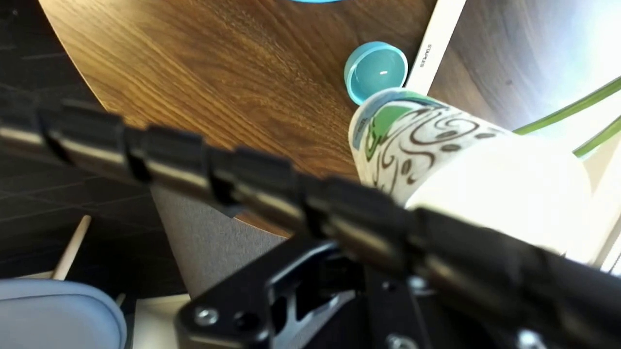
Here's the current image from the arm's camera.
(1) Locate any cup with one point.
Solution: [413, 141]
